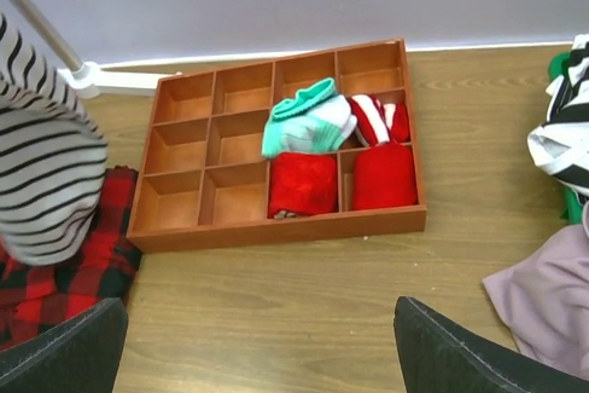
Relative to my fingertips, how far to the side is the cloth seen at x=10, y=131?
A) 24.7 cm right B) 24.7 cm left
=> B
Tell me the distance between the camera and the cloth seen at x=10, y=131.
A) 83.0 cm B) 44.9 cm
=> B
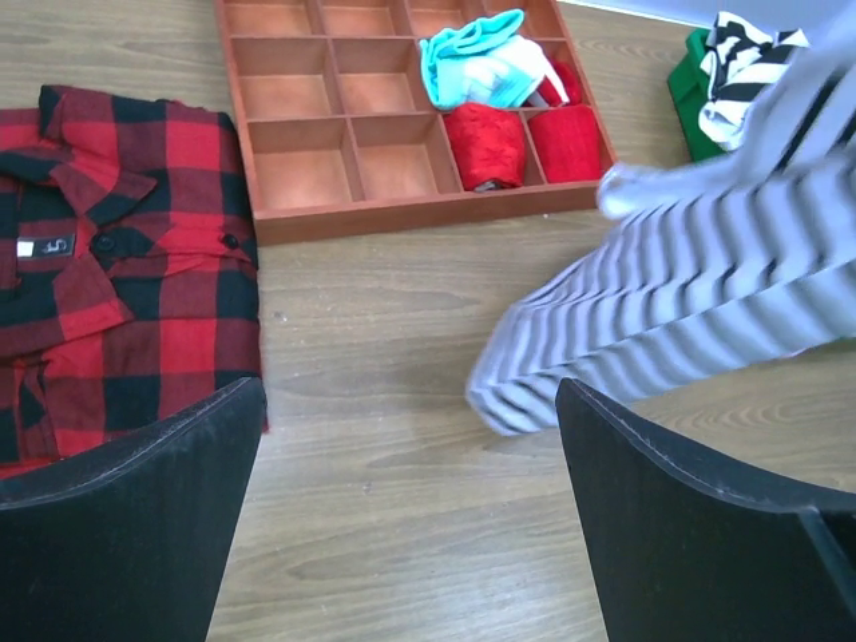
Relative to my fingertips, how far to the side is the cloth seen at x=129, y=290?
A) 20.8 cm right B) 20.8 cm left
=> B
Tell me the distance between the camera and the cloth seen at x=129, y=290.
A) 36.8 cm B) 54.9 cm
=> A
